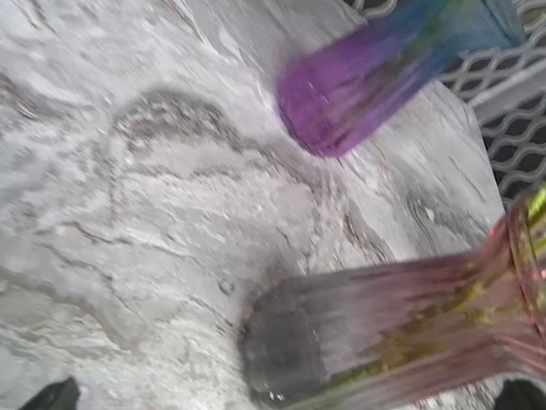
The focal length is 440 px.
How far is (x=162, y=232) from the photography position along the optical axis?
323mm

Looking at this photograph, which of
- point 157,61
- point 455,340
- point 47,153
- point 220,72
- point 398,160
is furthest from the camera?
point 398,160

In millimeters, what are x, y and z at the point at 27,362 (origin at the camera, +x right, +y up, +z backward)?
(-128, -76, -245)

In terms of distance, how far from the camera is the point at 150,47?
0.376 metres

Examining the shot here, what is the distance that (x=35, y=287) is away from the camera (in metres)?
0.259

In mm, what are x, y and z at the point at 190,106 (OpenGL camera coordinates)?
(-71, 82, -382)

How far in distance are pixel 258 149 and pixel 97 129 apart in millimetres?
152

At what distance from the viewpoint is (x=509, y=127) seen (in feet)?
2.997

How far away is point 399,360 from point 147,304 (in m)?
0.161

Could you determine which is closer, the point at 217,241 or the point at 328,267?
the point at 217,241

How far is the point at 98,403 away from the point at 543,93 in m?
0.952

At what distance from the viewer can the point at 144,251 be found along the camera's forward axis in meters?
0.309

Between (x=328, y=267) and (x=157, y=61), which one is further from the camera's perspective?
(x=328, y=267)

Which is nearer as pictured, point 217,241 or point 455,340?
point 455,340

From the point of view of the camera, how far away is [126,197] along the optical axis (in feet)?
1.029

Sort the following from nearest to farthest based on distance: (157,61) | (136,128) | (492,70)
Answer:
(136,128)
(157,61)
(492,70)

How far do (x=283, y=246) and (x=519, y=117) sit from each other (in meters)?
0.752

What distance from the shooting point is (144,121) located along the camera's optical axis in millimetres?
345

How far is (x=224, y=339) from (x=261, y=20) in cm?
34.2

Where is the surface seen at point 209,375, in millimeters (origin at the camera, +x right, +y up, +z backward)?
(-42, -105, -310)

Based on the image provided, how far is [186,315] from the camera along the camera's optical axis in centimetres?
31.3

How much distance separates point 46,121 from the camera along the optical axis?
0.964 feet

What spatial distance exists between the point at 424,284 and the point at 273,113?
0.855 feet
